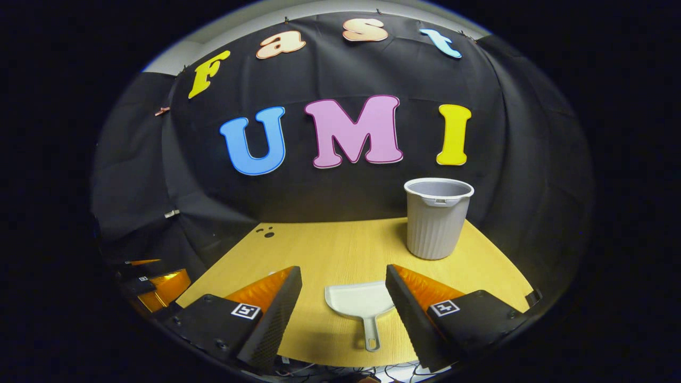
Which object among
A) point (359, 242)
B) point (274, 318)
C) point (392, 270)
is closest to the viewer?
point (274, 318)

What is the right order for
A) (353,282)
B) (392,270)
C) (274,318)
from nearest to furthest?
1. (274,318)
2. (392,270)
3. (353,282)

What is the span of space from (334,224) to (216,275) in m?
0.54

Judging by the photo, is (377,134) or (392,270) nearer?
(392,270)

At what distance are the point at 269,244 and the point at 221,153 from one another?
17.74 inches

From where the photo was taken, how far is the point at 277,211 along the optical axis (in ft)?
2.15

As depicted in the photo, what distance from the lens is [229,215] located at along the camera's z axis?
65.3cm

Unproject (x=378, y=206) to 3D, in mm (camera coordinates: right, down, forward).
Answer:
(139, 45, 629)

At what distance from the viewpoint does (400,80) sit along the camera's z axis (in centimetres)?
40.0

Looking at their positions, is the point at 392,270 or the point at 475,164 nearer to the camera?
the point at 392,270

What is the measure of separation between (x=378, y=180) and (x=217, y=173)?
0.65 m

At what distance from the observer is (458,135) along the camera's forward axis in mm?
471

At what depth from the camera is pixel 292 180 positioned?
1.922ft

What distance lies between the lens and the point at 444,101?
1.374 ft

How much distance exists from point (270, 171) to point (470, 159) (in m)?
0.76

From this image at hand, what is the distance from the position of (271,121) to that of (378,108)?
347 millimetres

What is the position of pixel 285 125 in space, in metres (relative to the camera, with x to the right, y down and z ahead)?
(-0.181, -0.258, 0.491)

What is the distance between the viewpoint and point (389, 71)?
385 mm

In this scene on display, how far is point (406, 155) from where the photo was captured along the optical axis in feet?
1.74

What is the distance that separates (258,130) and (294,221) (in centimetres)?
42.3

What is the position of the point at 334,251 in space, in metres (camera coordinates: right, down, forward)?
(-0.022, 0.211, 0.541)

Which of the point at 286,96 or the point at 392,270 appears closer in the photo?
the point at 392,270

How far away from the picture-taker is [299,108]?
46.2 cm
